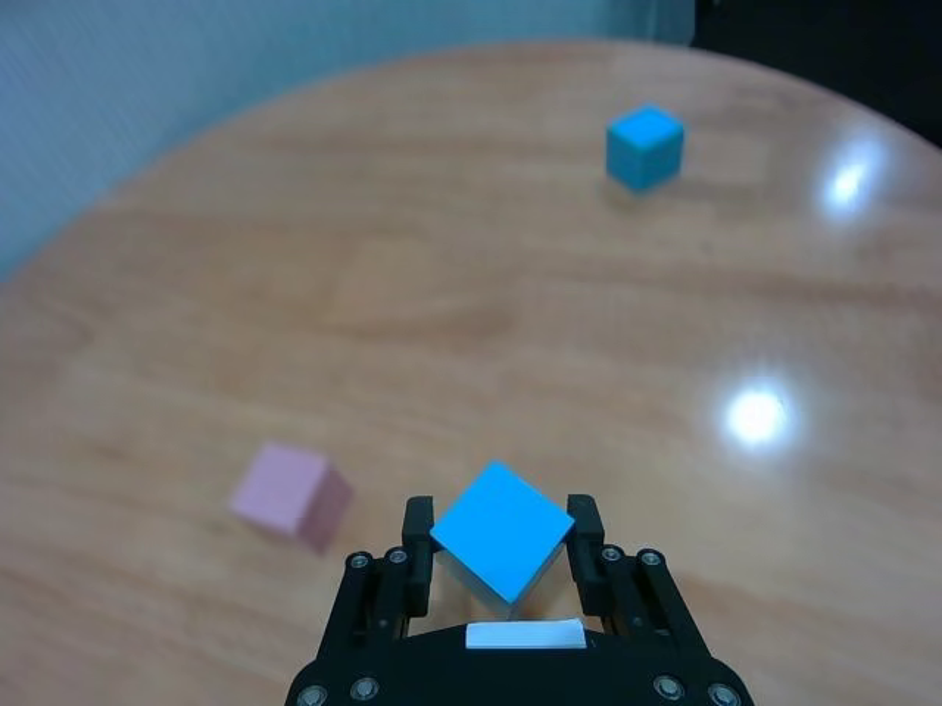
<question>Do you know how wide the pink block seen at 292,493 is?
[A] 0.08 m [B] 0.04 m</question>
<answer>B</answer>
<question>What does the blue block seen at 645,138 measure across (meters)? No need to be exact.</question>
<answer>0.04 m</answer>
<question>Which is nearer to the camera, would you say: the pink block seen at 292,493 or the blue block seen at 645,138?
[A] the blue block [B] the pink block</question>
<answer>B</answer>
